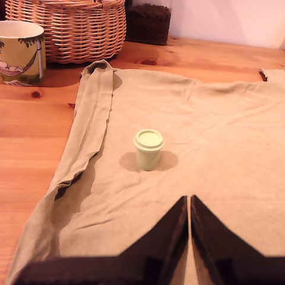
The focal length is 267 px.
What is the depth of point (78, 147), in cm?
32.4
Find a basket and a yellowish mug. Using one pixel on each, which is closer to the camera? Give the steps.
Basket: at (69, 30), depth ≈ 45.8 cm
Yellowish mug: at (16, 50), depth ≈ 39.1 cm
Comparison: 39.1 < 45.8
Closer to the camera: yellowish mug
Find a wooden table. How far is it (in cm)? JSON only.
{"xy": [22, 142], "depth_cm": 33.2}
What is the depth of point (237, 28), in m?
0.79
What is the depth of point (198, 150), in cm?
36.7
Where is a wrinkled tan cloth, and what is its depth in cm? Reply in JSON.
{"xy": [235, 178], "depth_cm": 33.5}
